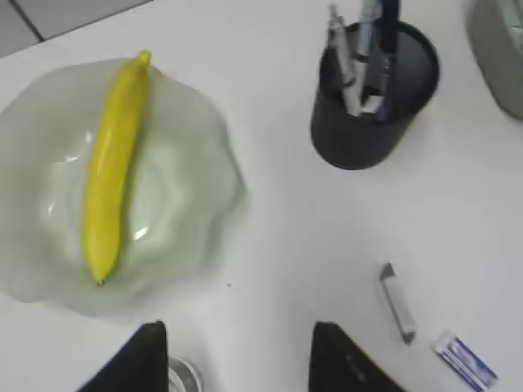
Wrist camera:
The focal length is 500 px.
the eraser breadth (centimetres): 2.1
the eraser depth (from camera) (centimetres): 38.9
